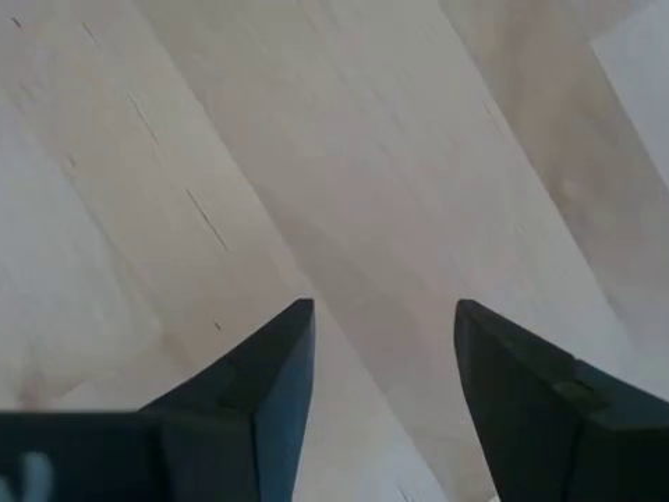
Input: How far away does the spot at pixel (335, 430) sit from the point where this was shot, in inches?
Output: The spot at pixel (335, 430) sits about 6.1 in away.
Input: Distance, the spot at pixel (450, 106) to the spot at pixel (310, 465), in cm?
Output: Around 13.8 cm.
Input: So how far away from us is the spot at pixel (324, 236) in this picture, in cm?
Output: Roughly 15.9 cm.
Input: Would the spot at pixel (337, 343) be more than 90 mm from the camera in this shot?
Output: yes
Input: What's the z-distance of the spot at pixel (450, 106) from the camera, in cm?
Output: The camera is 16.9 cm from the spot at pixel (450, 106).
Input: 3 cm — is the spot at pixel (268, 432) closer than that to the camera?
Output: no
